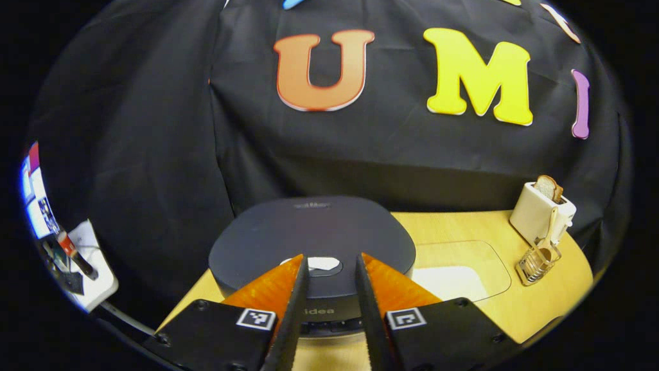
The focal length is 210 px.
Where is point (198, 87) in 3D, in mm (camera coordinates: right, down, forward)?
(-489, -400, 551)

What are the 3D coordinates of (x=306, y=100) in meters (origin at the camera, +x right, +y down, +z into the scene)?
(-0.068, -0.279, 0.542)

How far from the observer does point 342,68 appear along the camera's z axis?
0.483 metres

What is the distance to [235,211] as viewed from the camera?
0.804 metres

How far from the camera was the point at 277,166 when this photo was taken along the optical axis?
0.682 m

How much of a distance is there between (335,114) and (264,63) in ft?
1.070

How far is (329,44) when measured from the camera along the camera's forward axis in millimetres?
462

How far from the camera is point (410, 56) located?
40.1 cm

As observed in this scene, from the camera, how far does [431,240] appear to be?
475 mm

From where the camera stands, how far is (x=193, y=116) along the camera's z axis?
578mm

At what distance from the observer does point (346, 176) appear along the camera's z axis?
0.621 meters

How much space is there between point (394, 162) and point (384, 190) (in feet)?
0.371

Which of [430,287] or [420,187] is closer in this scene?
[430,287]

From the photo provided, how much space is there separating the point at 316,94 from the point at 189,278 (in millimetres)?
1007

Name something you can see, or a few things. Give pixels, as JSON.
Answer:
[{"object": "dark rice cooker", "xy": [311, 230]}, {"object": "white toaster", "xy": [539, 209]}, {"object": "wire chopstick holder", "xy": [536, 265]}]

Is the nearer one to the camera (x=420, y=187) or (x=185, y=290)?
(x=420, y=187)

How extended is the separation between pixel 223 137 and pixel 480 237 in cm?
92.9

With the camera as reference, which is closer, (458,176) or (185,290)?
(458,176)
